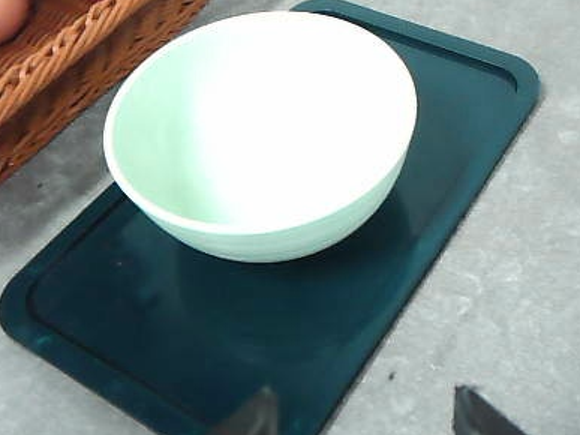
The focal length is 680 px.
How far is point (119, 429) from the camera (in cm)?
27.9
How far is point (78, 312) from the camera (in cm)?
30.9
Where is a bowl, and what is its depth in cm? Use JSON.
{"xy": [257, 137], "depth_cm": 34.1}
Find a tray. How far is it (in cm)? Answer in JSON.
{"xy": [174, 332], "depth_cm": 30.0}
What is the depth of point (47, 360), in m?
0.292
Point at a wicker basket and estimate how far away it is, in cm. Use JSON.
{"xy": [77, 47], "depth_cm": 33.0}
